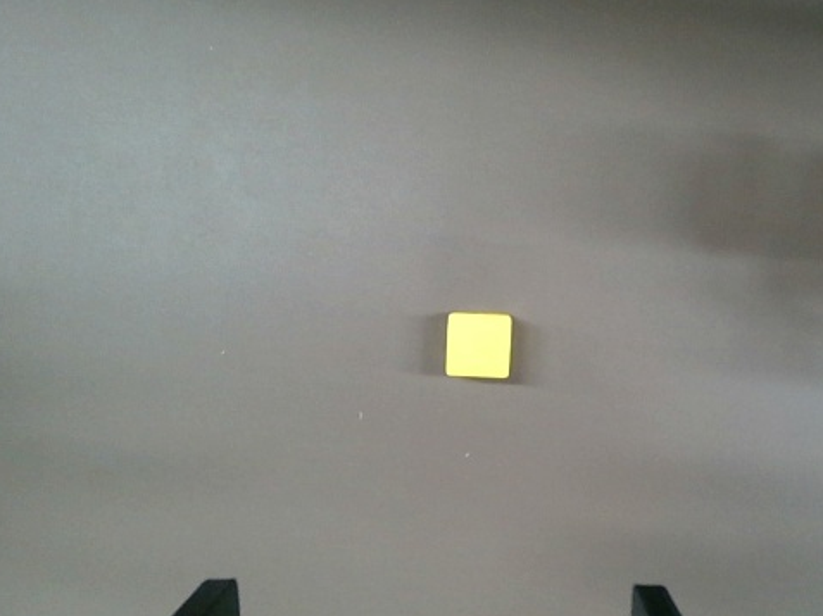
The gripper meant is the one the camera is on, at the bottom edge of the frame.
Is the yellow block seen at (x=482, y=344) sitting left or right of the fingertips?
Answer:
The answer is right.
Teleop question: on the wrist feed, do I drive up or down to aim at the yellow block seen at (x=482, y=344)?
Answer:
Up.
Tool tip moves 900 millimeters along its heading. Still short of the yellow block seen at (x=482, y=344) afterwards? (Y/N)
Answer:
N.
